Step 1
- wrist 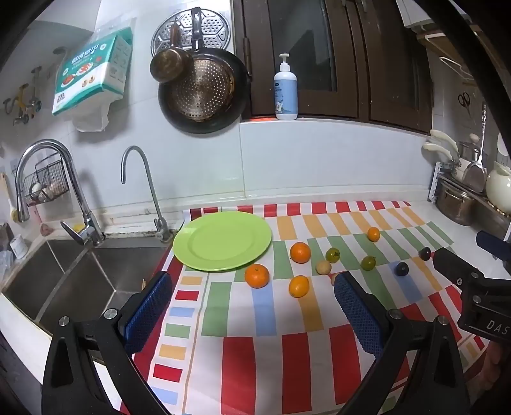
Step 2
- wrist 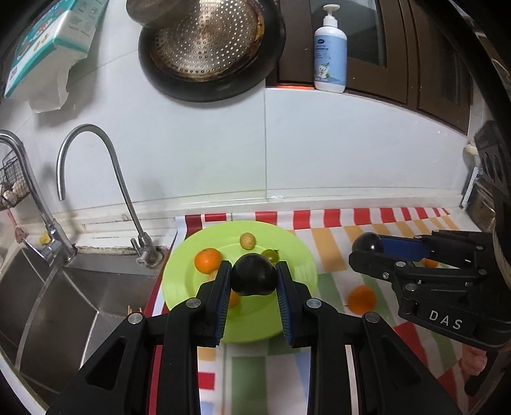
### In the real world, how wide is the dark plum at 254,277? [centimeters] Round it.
3 cm

